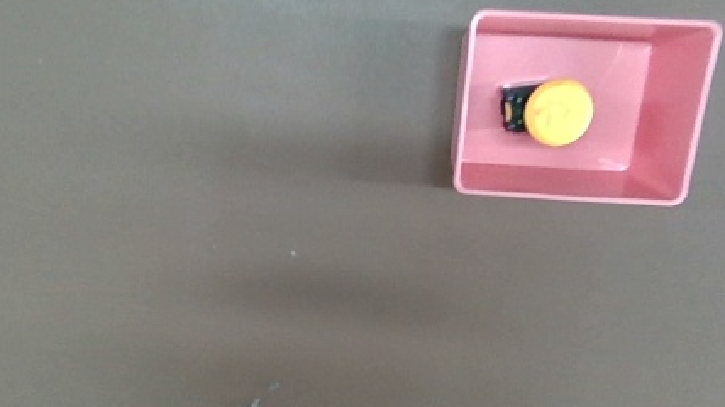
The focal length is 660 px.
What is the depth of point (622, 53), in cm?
44.6
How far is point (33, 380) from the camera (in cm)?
55.0
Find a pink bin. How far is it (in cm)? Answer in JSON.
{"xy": [644, 68], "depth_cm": 44.7}
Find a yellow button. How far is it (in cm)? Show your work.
Pixel: (558, 114)
Endpoints: (525, 111), (592, 111)
Span in the image = 592 - 525 = 67 px
Real span ≈ 3.8 cm
Distance from the camera = focal length * real span / span in the image = 660 * 3.8 / 67 = 37.4 cm
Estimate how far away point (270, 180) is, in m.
0.487
